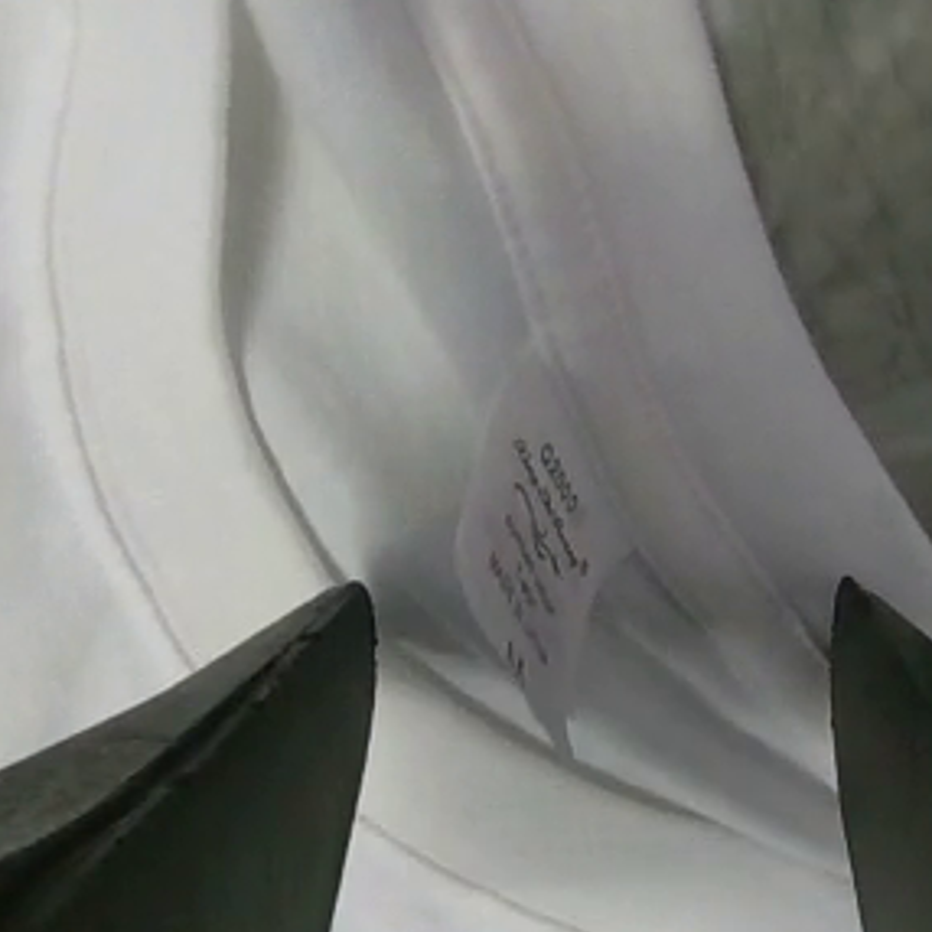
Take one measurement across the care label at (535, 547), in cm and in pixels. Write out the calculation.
True size ≈ 1.8 cm
Edge pixels: (461, 523), (607, 570)
Apparent size = sqrt((607 - 461)^2 + (570 - 523)^2) = 153 px
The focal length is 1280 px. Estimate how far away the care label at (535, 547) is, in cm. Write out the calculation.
Depth = focal length * true size / apparent size = 1280 * 1.8 / 153 = 15.1 cm
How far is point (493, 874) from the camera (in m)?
0.170
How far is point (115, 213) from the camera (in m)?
0.139
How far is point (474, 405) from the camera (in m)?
0.143
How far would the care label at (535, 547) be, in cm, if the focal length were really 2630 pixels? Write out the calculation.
Depth = focal length * true size / apparent size = 2630 * 1.8 / 153 = 30.9 cm
